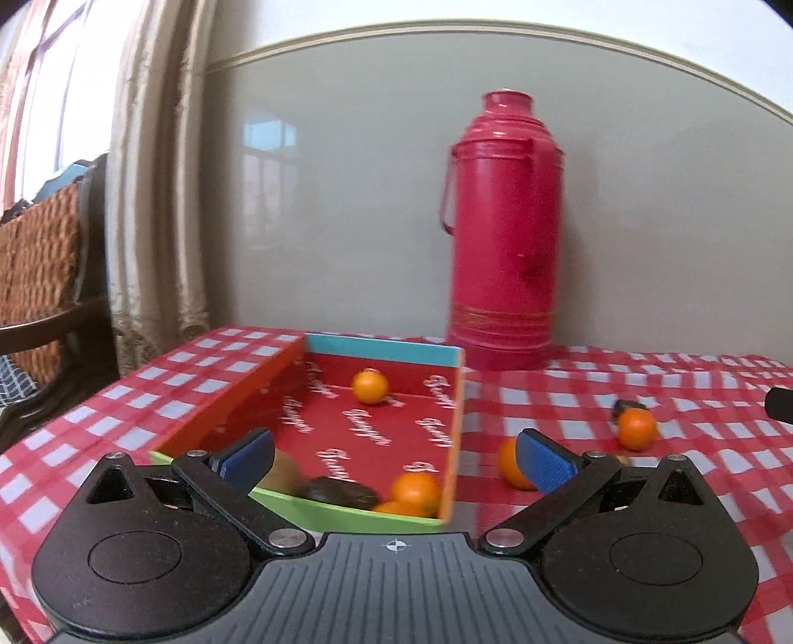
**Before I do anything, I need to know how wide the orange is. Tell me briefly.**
It measures about 35 millimetres.

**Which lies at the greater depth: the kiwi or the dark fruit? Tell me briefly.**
The dark fruit is more distant.

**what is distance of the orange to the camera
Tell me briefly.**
It's roughly 351 millimetres from the lens.

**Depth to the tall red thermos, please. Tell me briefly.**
Looks like 400 millimetres.

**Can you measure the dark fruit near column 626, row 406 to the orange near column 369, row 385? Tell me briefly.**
Looks like 251 millimetres.

